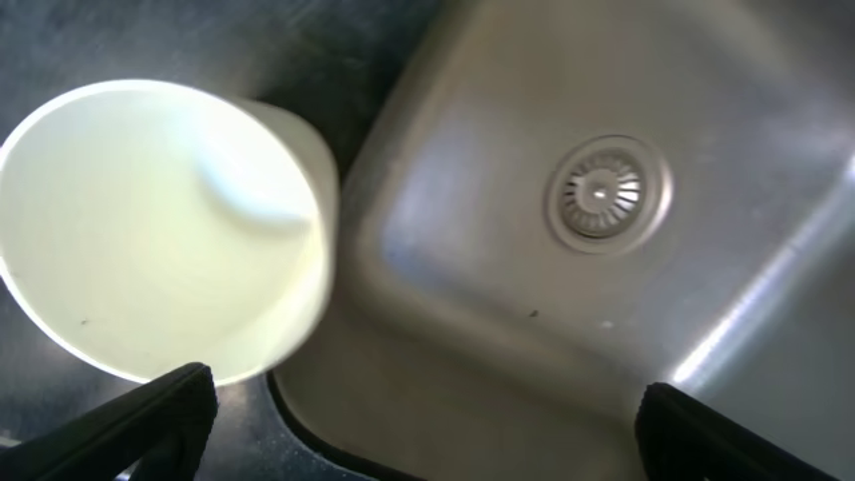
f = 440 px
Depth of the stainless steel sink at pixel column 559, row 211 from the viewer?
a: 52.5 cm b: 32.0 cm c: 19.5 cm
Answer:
c
